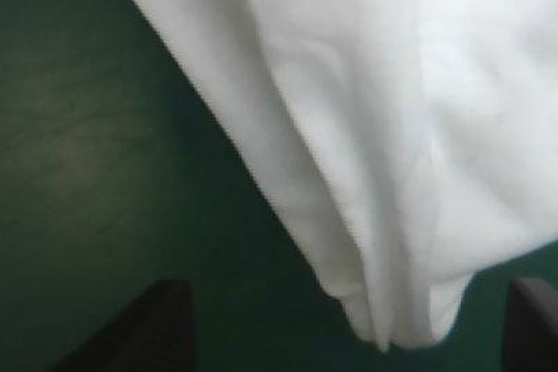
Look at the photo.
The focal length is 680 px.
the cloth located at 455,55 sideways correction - 2.0 cm to the right
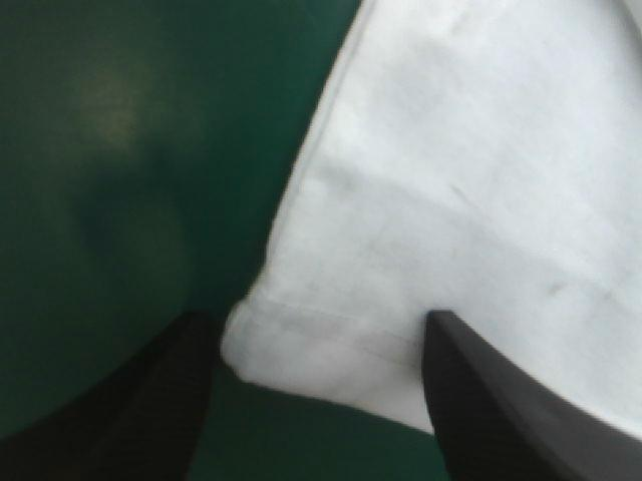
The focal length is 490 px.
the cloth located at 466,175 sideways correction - 3.0 cm to the right
